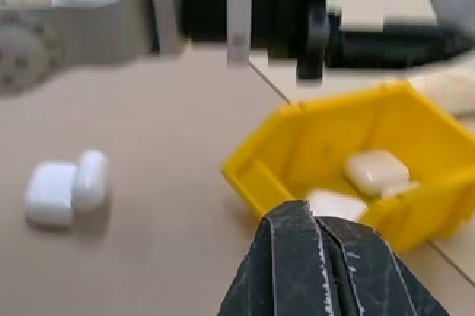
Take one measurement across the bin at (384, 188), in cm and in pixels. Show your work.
Actual size ~ 15.4 cm
Endpoints: (280, 109), (448, 237)
Size in pixels = sqrt((448 - 280)**2 + (237 - 109)**2) = 211 px
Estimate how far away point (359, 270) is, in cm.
7.2
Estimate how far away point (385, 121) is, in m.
0.47
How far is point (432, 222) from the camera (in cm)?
39.6
